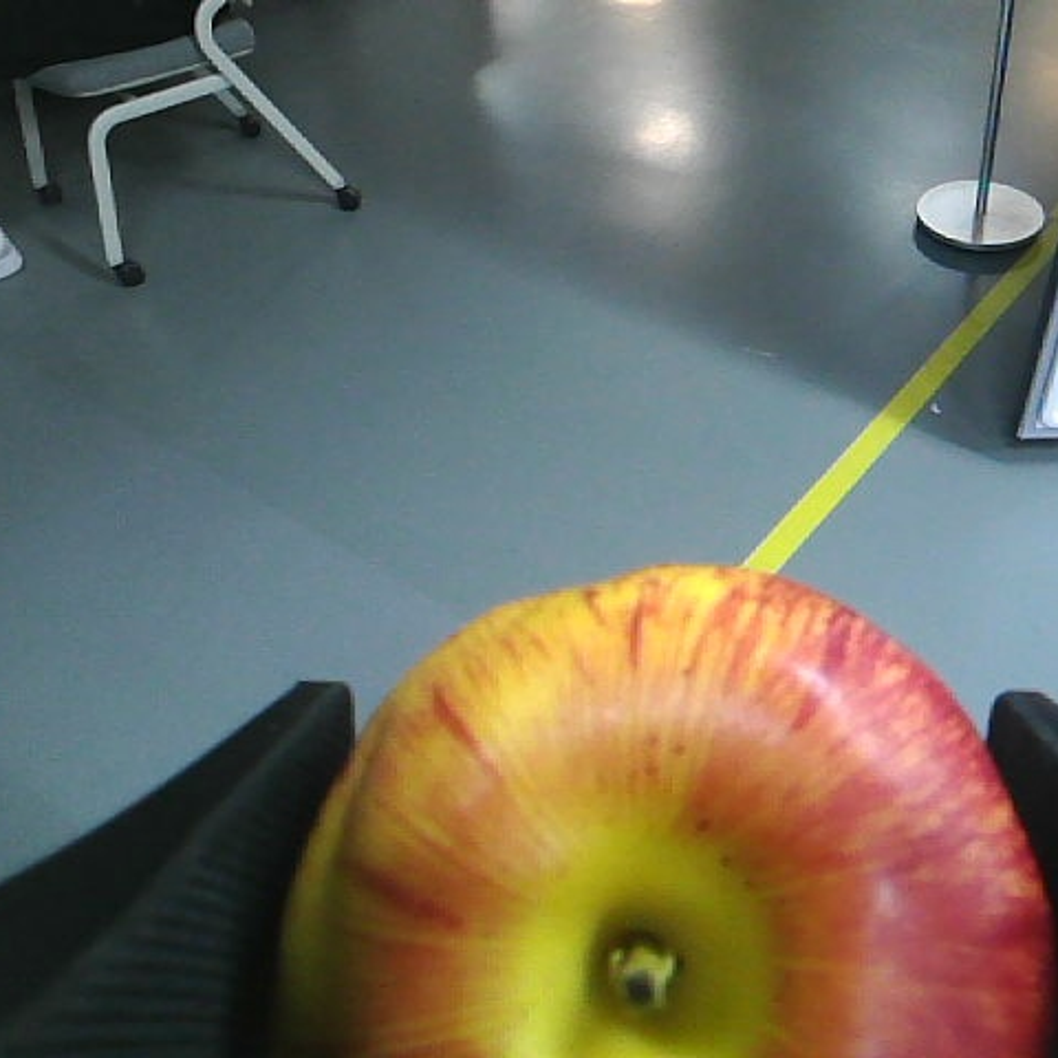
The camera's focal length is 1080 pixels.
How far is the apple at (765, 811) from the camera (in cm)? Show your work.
Actual span ≈ 6.0 cm
Endpoints: (325, 811), (1015, 811)
Span in the image = 1015 - 325 = 690 px
Distance from the camera = focal length · actual span / span in the image = 1080 · 6.0 / 690 = 9.4 cm
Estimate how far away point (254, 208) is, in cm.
255.6
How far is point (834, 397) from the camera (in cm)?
199.8
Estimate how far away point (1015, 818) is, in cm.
9.8
